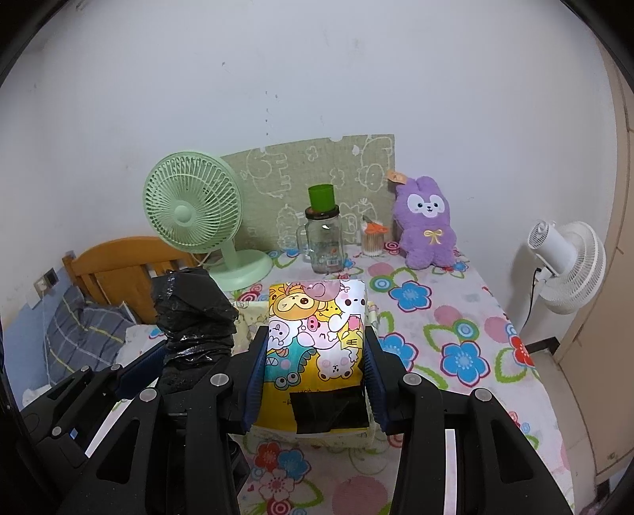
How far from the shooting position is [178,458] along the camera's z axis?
59mm

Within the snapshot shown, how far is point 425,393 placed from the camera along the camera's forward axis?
6.7 cm

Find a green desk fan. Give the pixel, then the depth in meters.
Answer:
(194, 222), 0.402 meters

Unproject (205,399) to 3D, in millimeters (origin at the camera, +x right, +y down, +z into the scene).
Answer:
(-35, 41, 65)

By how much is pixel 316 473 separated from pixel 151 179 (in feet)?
1.729

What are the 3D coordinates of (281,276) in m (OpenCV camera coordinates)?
(-0.077, 0.011, 0.556)

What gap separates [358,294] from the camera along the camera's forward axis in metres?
0.114

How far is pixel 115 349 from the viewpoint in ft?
2.075

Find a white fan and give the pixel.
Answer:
[567, 266]

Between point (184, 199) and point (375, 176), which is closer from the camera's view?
point (184, 199)

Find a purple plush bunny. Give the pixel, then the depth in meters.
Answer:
(428, 222), 0.474 meters

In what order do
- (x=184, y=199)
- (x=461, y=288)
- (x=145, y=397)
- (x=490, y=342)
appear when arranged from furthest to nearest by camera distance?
(x=461, y=288) → (x=184, y=199) → (x=490, y=342) → (x=145, y=397)

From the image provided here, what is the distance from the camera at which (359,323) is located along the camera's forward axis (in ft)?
0.344

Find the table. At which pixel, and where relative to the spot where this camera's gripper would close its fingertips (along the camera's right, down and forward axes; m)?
[456,317], offset (0.240, 0.042, 0.234)

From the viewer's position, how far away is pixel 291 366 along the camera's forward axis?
0.096m

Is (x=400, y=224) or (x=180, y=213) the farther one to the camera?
(x=400, y=224)

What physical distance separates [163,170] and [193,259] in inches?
14.00

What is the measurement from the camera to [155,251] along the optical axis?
2.212 ft

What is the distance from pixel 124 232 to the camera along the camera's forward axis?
0.676m

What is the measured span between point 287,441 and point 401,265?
0.421 meters

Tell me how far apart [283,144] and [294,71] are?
0.190m

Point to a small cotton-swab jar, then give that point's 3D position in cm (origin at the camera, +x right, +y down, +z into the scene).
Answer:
(375, 238), at (13.7, -7.6, 54.4)
